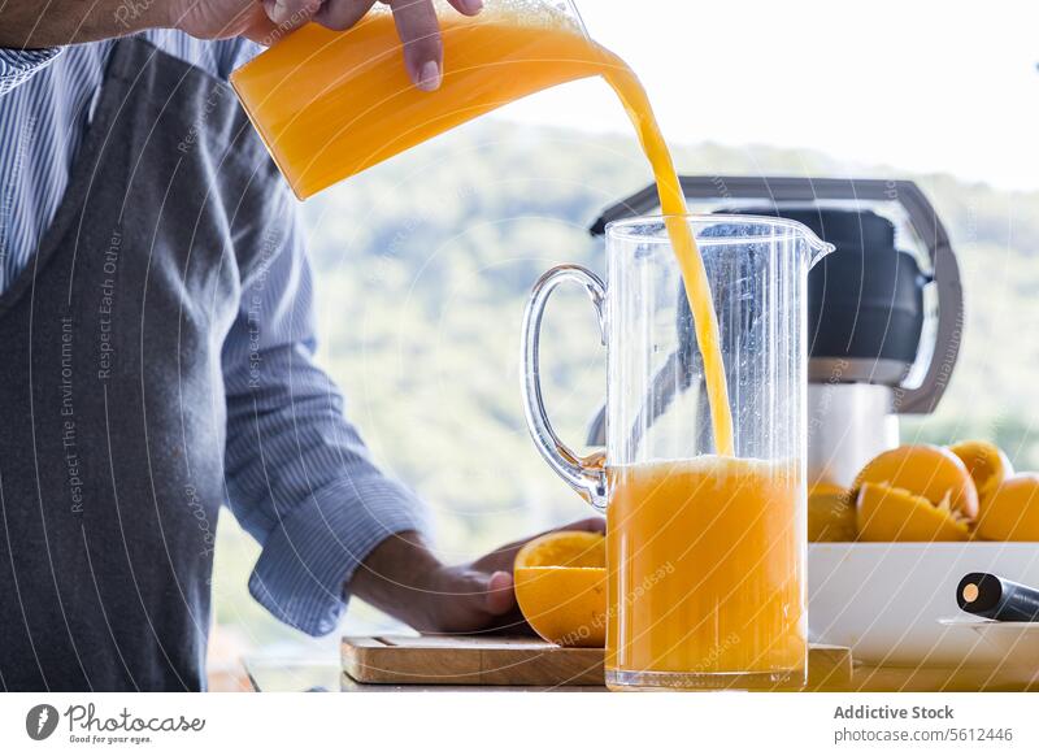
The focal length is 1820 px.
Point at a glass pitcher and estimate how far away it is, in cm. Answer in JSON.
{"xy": [670, 469], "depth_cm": 96.0}
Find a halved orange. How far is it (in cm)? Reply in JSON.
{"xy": [925, 476], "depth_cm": 108.0}
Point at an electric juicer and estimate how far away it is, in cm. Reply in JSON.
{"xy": [851, 304], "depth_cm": 127.0}
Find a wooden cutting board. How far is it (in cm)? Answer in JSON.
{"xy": [514, 663], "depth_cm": 107.1}
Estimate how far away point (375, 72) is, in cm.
108.0
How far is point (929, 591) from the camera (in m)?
1.04
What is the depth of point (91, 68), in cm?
152.1
